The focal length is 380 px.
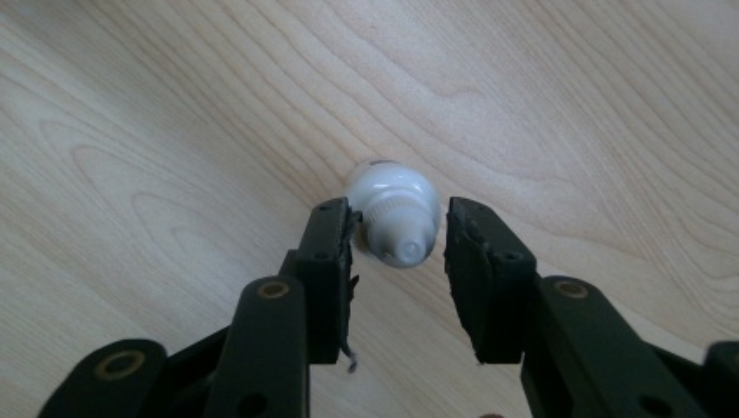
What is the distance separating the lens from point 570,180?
165 millimetres

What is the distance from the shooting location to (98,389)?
5.2cm

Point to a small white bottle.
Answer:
(396, 213)

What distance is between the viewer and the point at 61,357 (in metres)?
0.172

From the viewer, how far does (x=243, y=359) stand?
55 mm

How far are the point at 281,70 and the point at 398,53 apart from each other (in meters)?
0.048

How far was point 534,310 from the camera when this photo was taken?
0.074 meters

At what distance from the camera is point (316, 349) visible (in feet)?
0.269

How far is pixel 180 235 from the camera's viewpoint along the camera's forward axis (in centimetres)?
16.4

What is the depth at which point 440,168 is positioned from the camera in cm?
16.2

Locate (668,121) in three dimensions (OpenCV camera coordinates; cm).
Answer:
(13.0, -3.9, 16.2)

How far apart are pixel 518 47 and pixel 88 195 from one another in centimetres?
19.0

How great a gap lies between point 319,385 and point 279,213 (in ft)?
0.280

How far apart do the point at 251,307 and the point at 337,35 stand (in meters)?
0.121

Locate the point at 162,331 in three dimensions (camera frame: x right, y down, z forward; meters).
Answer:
(-0.094, 0.056, 0.172)
